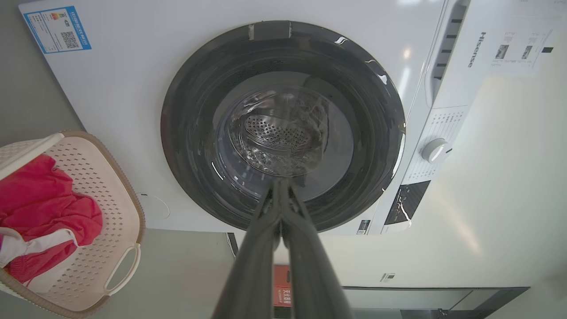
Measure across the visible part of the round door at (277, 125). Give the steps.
Real size ≈ 46.2 cm
Edge pixels: (161, 122), (404, 129)
Apparent size = sqrt((404 - 161)^2 + (129 - 122)^2) = 243 px
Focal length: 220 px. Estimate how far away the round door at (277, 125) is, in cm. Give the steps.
Distance from the camera = focal length * real size / apparent size = 220 * 46.2 / 243 = 41.8 cm
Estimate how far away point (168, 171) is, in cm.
53.0
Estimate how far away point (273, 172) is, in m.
0.547
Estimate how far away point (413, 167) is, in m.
0.492
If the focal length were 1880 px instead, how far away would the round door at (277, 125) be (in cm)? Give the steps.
Distance from the camera = focal length * real size / apparent size = 1880 * 46.2 / 243 = 357.4 cm
